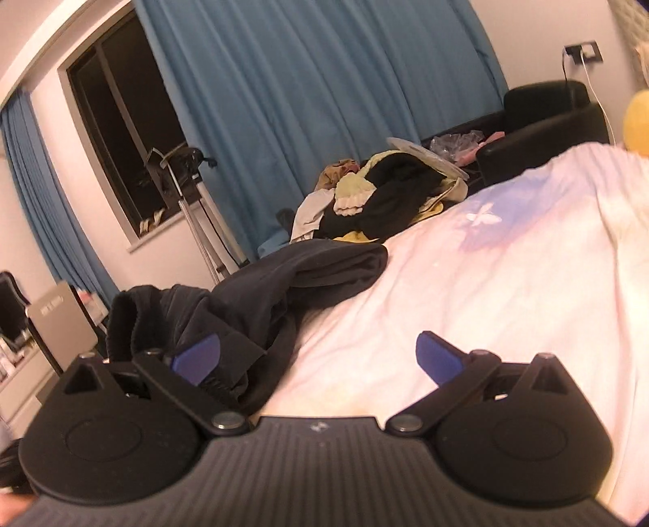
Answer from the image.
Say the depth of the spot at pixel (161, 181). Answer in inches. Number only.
47.2
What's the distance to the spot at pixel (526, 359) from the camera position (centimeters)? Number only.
21.4
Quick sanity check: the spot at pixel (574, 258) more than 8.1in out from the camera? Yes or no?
Yes
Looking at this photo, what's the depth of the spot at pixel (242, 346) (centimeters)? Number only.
32.0
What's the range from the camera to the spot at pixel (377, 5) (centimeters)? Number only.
111.1
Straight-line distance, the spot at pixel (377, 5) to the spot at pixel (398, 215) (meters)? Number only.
1.168
